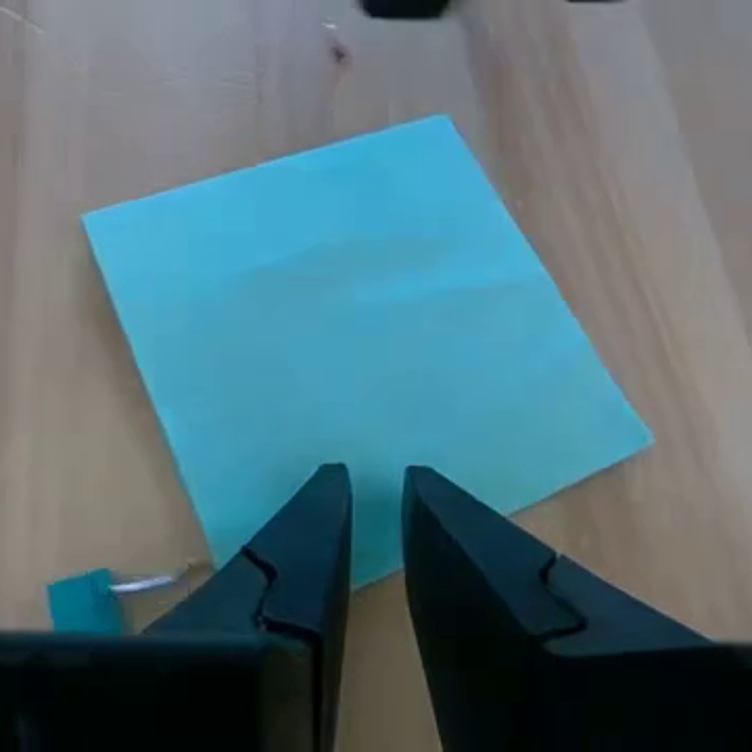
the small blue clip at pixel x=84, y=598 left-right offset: Left by 3.9 centimetres
